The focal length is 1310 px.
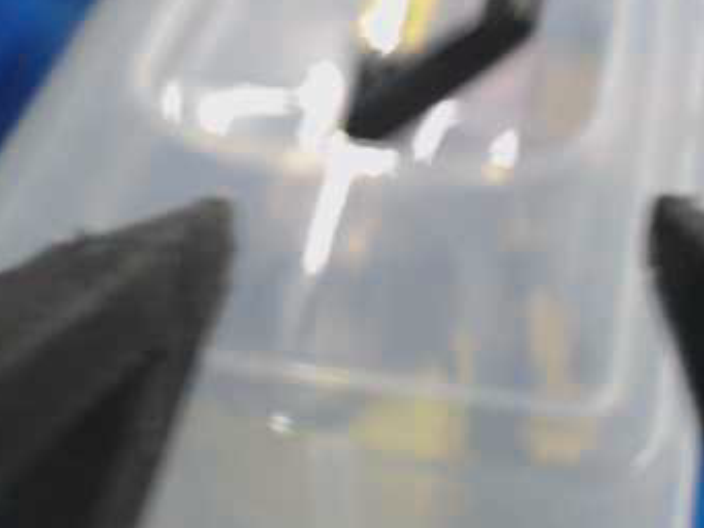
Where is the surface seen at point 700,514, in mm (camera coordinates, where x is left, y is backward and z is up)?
(-106, -400, -76)

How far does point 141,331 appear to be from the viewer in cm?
13.7

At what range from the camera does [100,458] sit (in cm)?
13.8

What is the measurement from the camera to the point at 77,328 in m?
0.119

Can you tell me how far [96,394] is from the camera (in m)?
0.126

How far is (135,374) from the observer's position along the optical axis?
14.4 centimetres

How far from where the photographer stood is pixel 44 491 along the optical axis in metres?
0.136

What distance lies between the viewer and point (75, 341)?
119mm

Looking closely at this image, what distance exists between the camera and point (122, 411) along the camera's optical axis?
14.2 cm

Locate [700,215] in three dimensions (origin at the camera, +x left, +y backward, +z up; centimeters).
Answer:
(-4.0, -15.1, 0.6)

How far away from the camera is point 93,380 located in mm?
125
